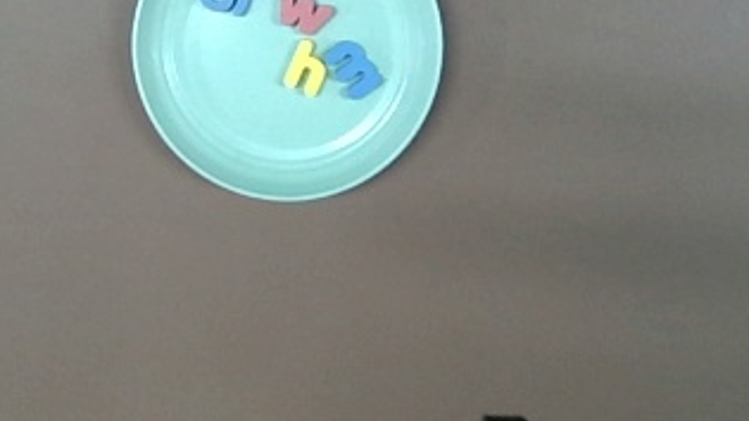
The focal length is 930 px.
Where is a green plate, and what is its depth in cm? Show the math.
Position in the image: (272, 115)
Endpoints: (131, 46), (441, 46)
Size in pixels = 441 − 131 = 310 px
Physical size ≈ 19.9 cm
Distance from the camera = focal length × physical size ÷ size in pixels = 930 × 19.9 ÷ 310 = 59.7 cm
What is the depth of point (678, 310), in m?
0.628
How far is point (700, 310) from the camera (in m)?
0.627
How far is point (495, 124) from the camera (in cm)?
61.7
